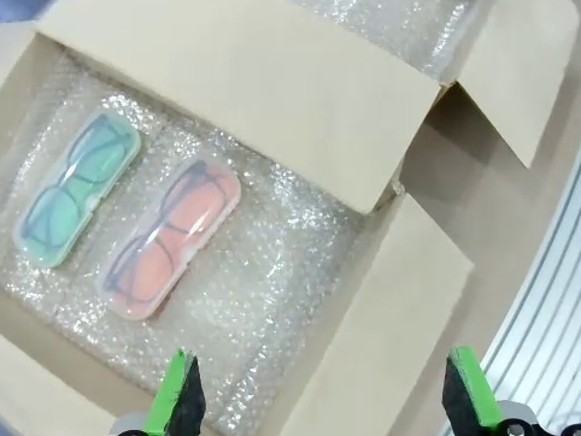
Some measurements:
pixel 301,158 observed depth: 38 cm
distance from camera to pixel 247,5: 36 cm
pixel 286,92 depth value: 37 cm
